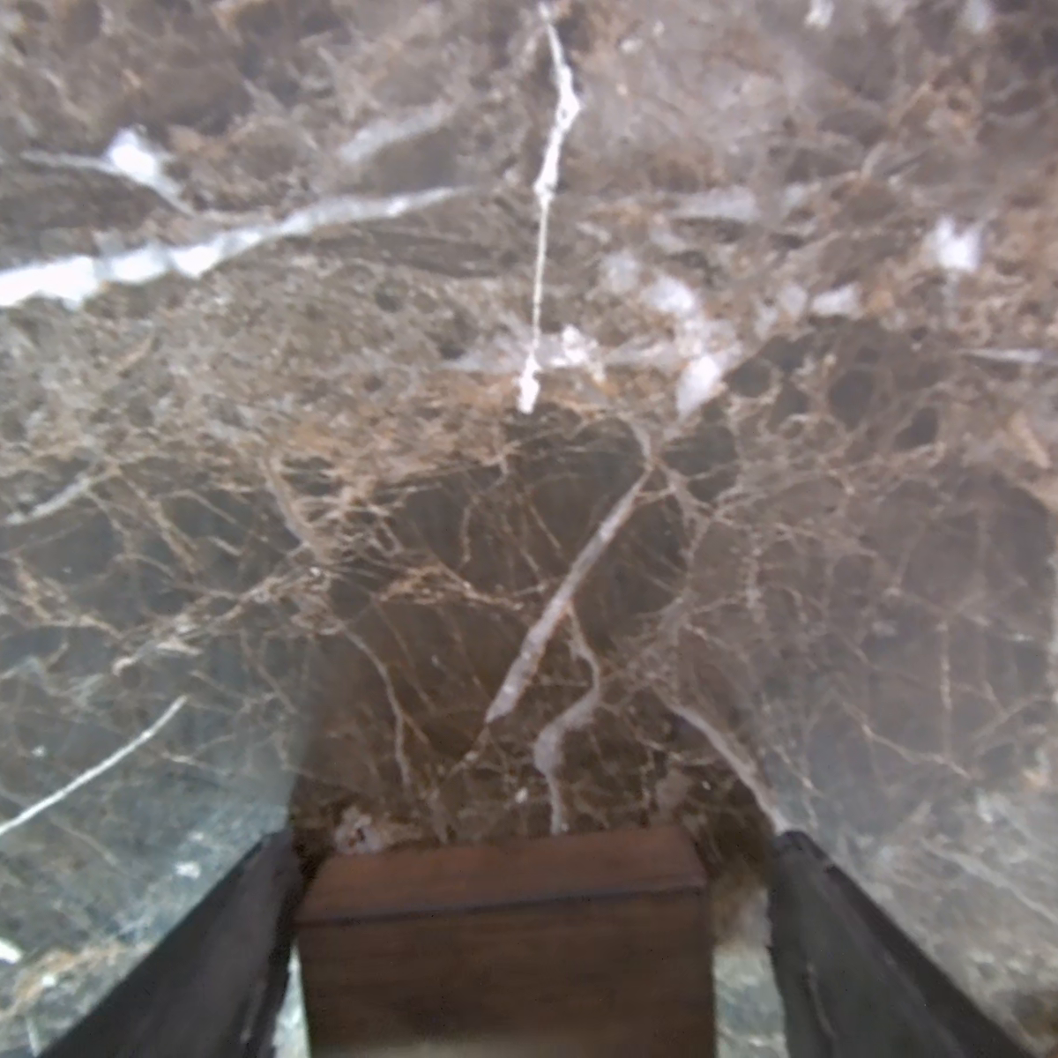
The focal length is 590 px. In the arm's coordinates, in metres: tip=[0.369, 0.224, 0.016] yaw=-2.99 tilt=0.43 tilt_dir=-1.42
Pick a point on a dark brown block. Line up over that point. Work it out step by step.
Dark brown block: pixel (506, 951)
Spot straight below the gripper: (535, 869)
Gap right in the picture ≈ -0.005 m
Gap up in the picture ≈ -0.004 m
Picture right, in the arm's axes = (cos(yaw), sin(yaw)) = (cos(-2.99), sin(-2.99)) = (-0.989, -0.151)
Picture up, in the arm's axes = (-sin(yaw), cos(yaw)) = (0.151, -0.989)
Move = gap right × picture right + gap up × picture up = -0.005 × (-0.989, -0.151) + (-0.004) × (0.151, -0.989) = (0.004, 0.005) m
Target = tip + move = (0.369, 0.224) + (0.004, 0.005) = (0.373, 0.229) m
Length of the move = √(0.004² + 0.005²) = 0.006 m
Lined up before the move (within 0.02 m)? 0.006 < 0.02, so yes
